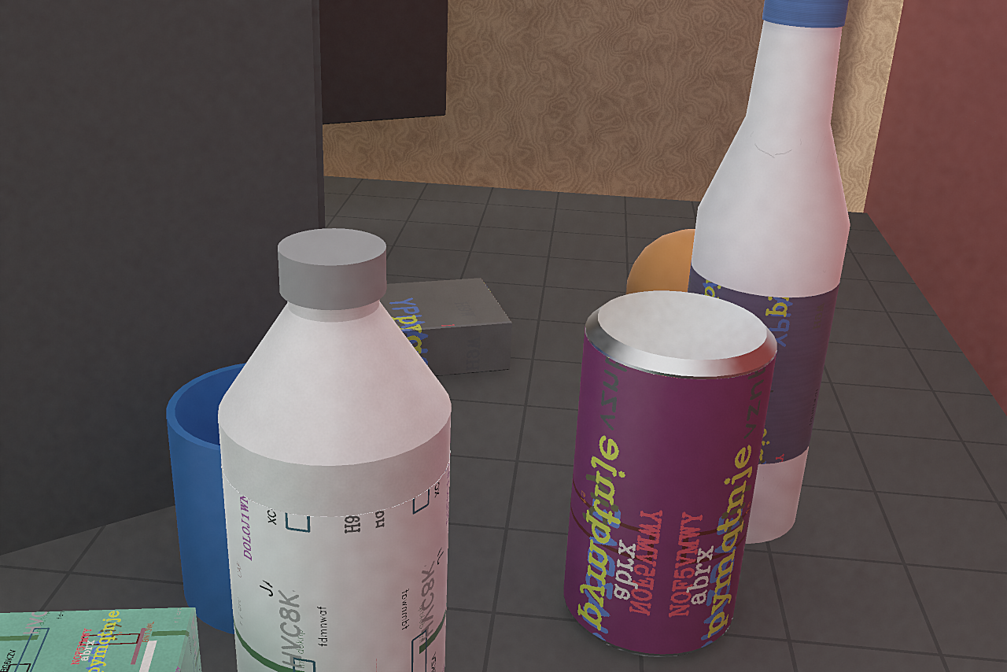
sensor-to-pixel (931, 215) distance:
733 millimeters
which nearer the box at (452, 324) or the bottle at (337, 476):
the bottle
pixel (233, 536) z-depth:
319 millimeters
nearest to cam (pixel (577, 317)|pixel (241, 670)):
pixel (241, 670)
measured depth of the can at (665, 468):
359 millimeters
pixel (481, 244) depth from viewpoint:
792 millimeters
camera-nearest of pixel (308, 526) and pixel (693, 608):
pixel (308, 526)
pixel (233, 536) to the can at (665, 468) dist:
140 millimeters
